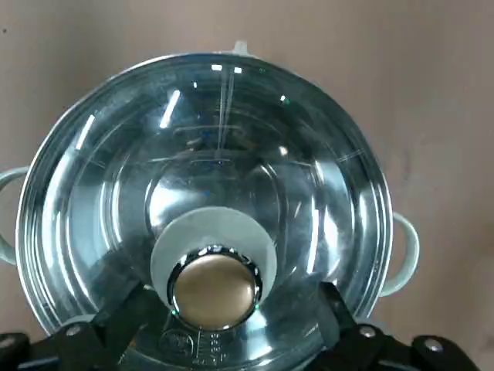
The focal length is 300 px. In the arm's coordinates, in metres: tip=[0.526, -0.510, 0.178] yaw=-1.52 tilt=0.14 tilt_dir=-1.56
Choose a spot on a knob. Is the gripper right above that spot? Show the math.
Knob: pixel (214, 288)
Going straight down, the gripper lands at: (232, 287)
Gap right in the picture ~ -0.008 m
Gap up in the picture ~ 0.011 m
Picture right, in the arm's axes = (cos(yaw), sin(yaw)) = (cos(-1.52), sin(-1.52)) = (0.051, -0.999)
Picture up, in the arm's axes = (-sin(yaw), cos(yaw)) = (0.999, 0.051)
Move = gap right * picture right + gap up * picture up = -0.008 * (0.051, -0.999) + 0.011 * (0.999, 0.051) = (0.011, 0.009) m
New position = tip + move = (0.526, -0.510) + (0.011, 0.009) = (0.537, -0.501) m
Distance to move = sqrt(0.011**2 + 0.009**2) = 0.014 m
Lined up (within 0.02 m)? 0.014 < 0.02, so yes
